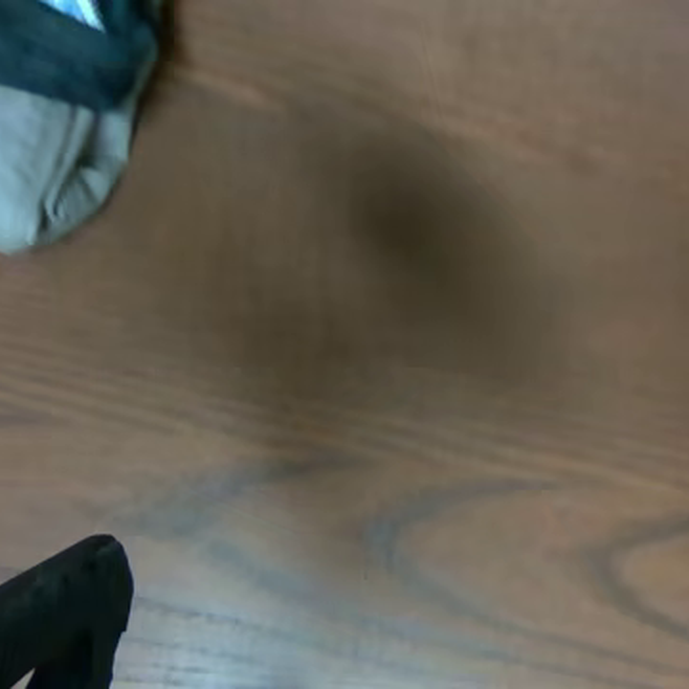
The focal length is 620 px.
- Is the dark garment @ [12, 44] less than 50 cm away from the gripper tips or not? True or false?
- true
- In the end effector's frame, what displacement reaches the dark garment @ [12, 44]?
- 16.8 cm to the left, 7.2 cm up, 20.8 cm forward
